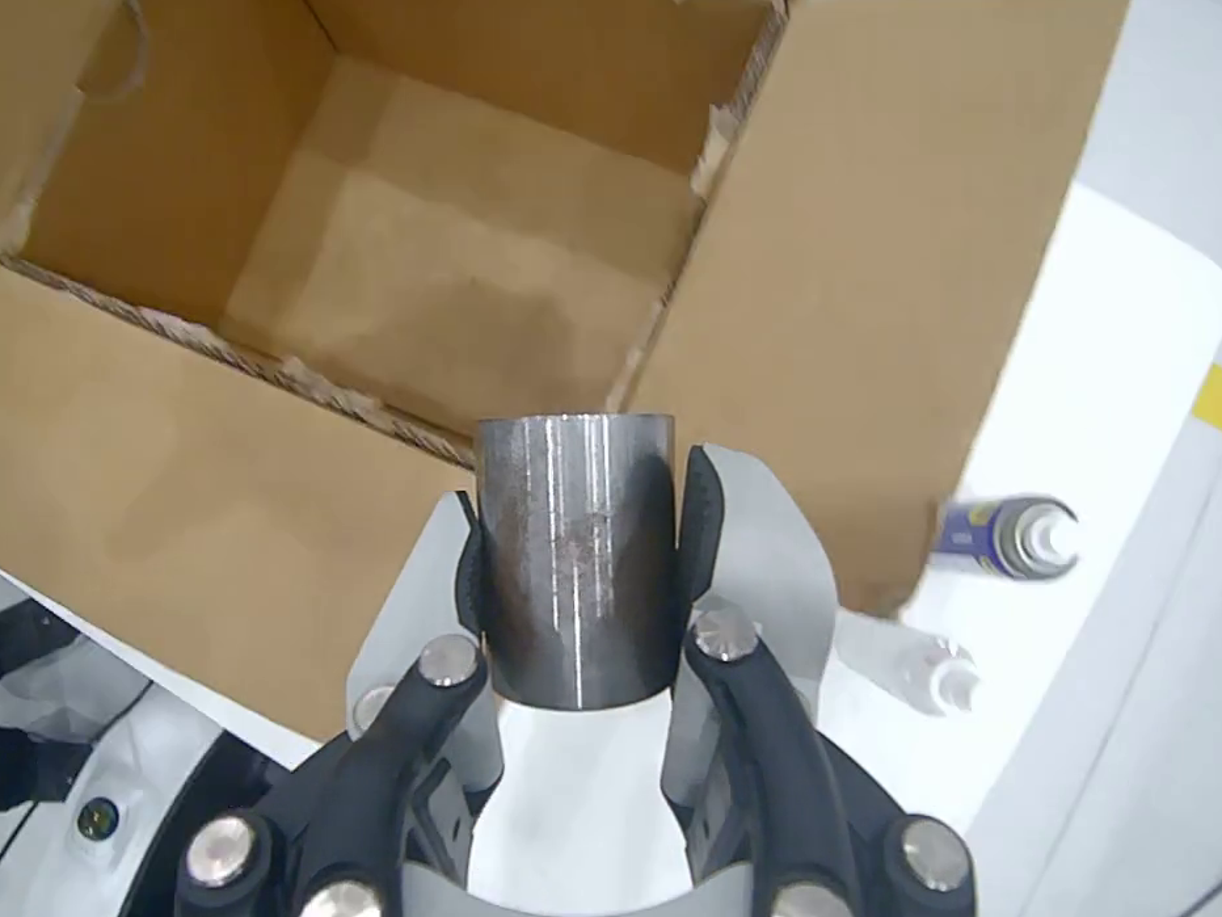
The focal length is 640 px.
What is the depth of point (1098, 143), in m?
1.023
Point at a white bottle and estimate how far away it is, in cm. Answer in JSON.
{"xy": [934, 667], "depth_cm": 29.0}
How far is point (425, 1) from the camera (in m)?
0.338
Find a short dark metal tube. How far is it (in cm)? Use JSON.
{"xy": [573, 549], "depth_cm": 10.2}
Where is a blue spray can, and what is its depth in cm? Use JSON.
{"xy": [1003, 535], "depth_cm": 30.7}
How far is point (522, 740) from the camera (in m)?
0.408
